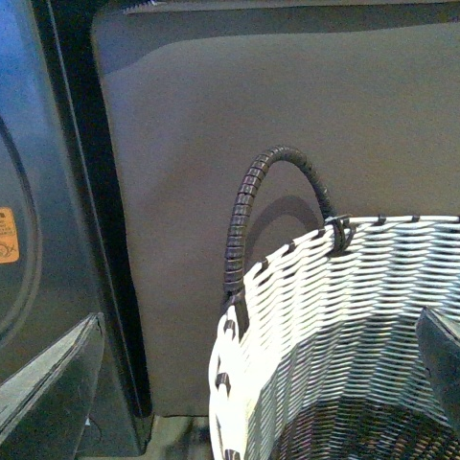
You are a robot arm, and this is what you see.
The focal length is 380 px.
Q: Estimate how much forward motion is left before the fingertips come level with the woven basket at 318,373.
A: 21.4cm from the fingertips.
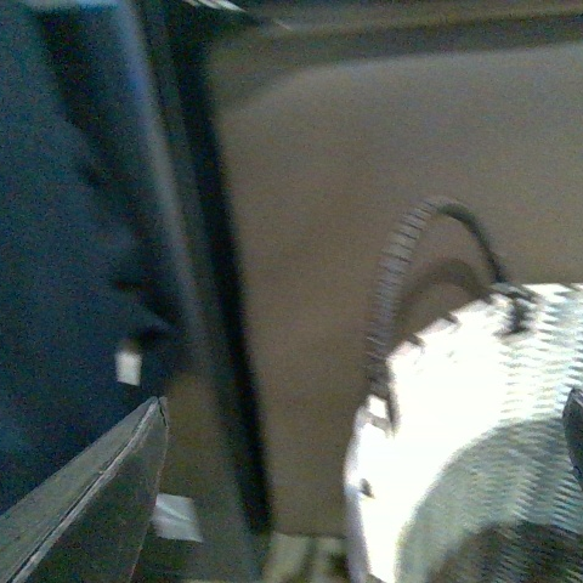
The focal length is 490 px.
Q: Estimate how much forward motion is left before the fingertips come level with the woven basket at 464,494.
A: 19.0cm from the fingertips.
